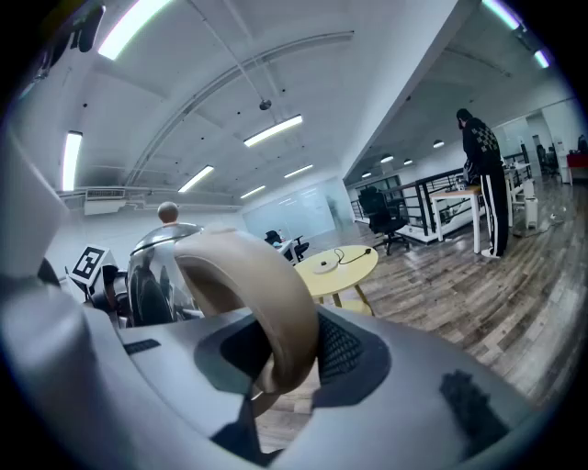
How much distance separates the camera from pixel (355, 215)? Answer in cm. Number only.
556.2
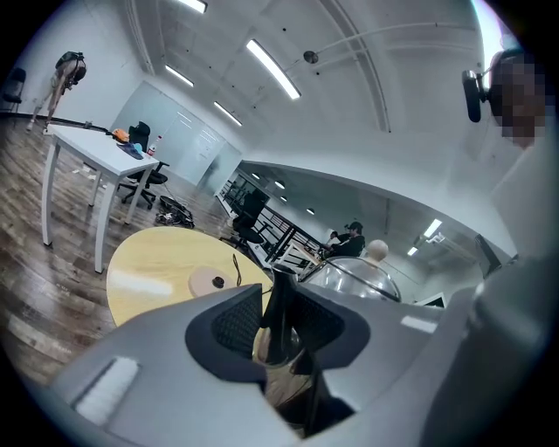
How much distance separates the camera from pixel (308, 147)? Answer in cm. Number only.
270.0
